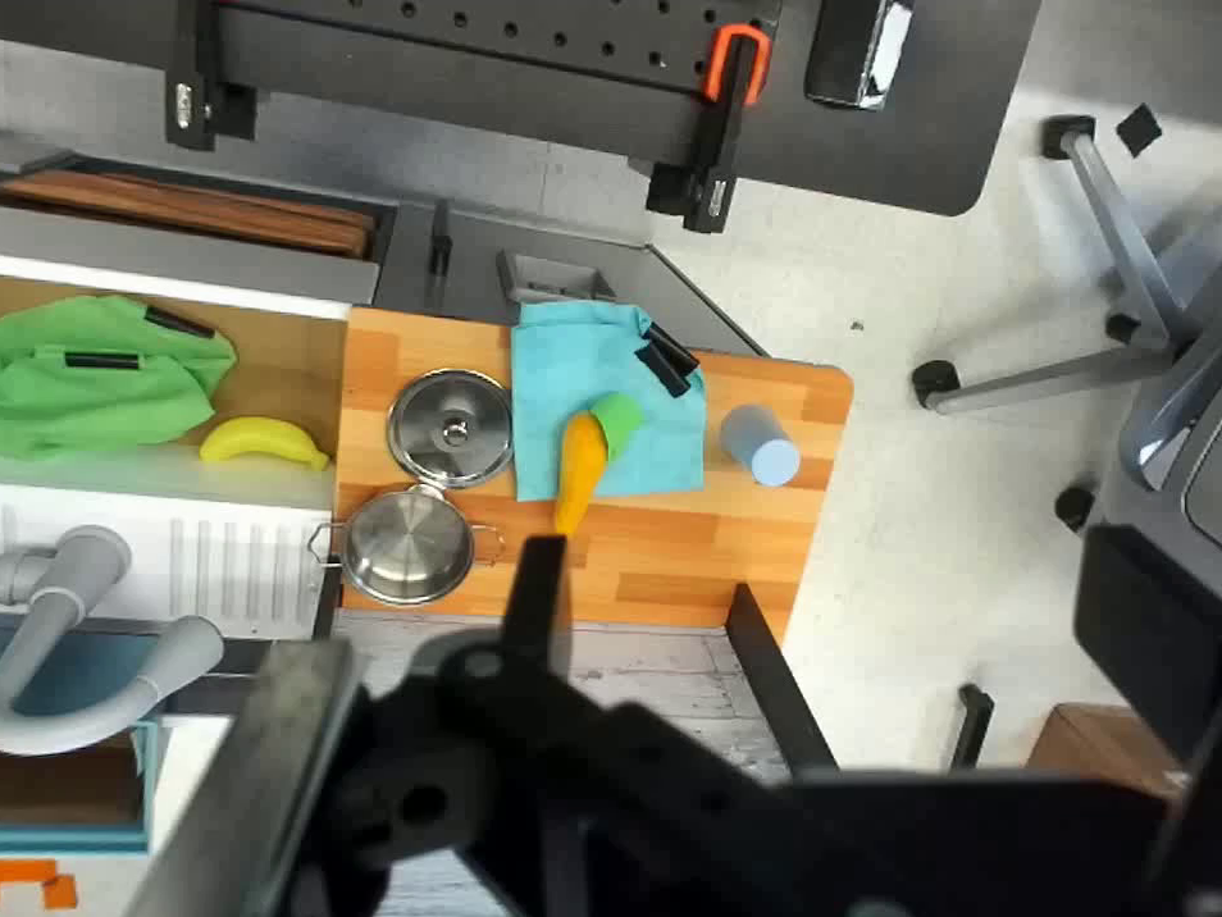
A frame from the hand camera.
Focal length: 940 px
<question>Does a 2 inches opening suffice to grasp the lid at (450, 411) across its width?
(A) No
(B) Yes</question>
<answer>(A)</answer>
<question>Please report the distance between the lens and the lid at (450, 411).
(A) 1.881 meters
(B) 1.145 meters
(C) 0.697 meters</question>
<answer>(C)</answer>
